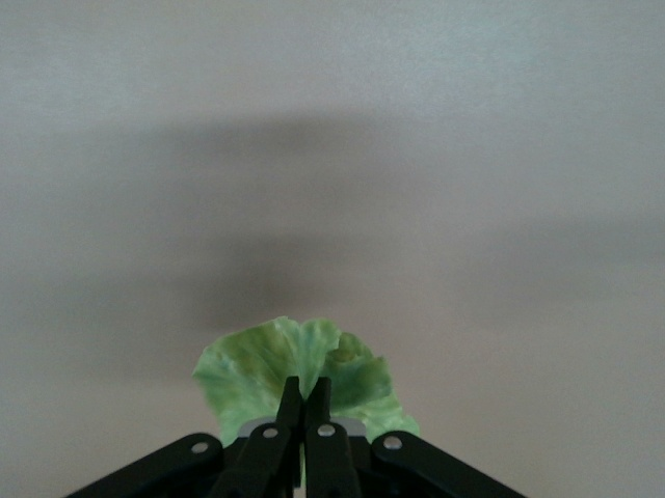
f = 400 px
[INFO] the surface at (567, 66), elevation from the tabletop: 0 cm
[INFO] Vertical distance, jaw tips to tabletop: 21 cm
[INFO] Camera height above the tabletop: 34 cm
